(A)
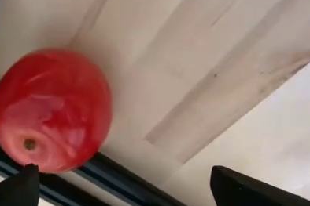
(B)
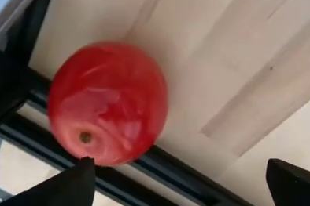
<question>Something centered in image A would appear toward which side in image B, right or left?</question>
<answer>right</answer>
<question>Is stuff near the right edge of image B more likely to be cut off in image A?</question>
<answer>no</answer>
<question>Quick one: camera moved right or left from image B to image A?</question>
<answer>right</answer>
